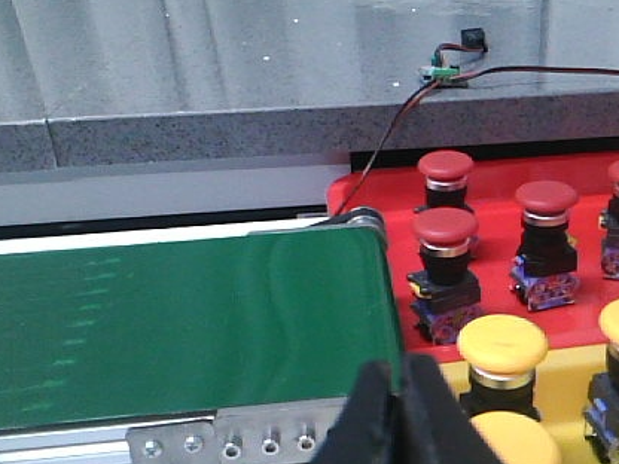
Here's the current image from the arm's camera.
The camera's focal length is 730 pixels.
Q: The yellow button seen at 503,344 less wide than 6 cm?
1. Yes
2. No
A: 1
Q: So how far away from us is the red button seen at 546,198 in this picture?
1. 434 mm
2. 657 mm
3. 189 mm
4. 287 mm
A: 1
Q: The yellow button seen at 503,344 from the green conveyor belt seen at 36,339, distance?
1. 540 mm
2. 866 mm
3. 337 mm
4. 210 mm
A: 4
